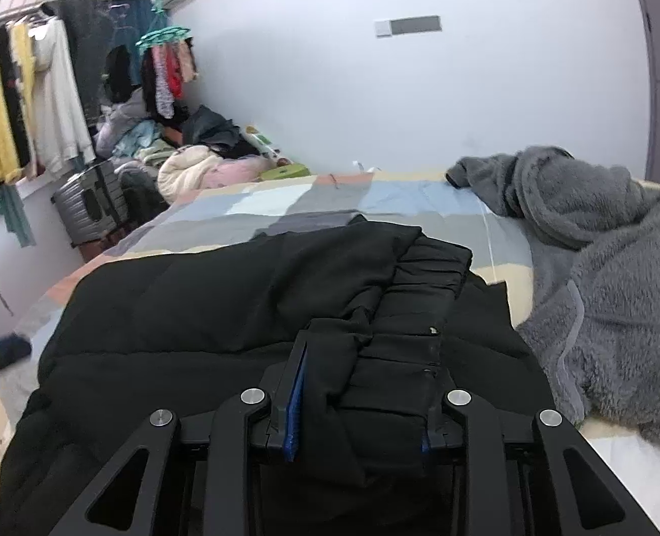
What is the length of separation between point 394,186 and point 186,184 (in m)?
1.343

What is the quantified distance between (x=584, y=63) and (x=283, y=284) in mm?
1794

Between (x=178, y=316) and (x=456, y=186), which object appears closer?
(x=178, y=316)

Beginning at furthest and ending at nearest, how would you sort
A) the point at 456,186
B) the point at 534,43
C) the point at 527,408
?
the point at 534,43
the point at 456,186
the point at 527,408

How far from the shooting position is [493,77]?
45.87 inches

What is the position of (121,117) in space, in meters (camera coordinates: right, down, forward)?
(-1.318, -0.909, 1.425)

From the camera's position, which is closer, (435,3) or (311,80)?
(435,3)

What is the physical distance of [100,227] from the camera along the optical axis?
4.565 ft

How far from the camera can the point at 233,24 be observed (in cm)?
142.7

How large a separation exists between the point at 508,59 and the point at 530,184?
1.279 meters

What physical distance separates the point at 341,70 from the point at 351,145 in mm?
443

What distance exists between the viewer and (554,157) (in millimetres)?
380

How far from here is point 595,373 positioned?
16.7cm

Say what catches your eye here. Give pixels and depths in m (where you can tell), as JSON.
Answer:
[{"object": "silver suitcase", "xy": [89, 204], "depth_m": 1.321}, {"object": "black jacket", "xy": [180, 305], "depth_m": 0.190}, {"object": "grey fleece garment", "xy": [634, 275]}]

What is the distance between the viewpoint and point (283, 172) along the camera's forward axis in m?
1.644

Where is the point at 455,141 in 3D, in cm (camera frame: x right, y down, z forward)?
(65.6, -66.6, 143.9)

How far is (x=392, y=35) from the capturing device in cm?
122.8

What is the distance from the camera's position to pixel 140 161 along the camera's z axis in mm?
1586
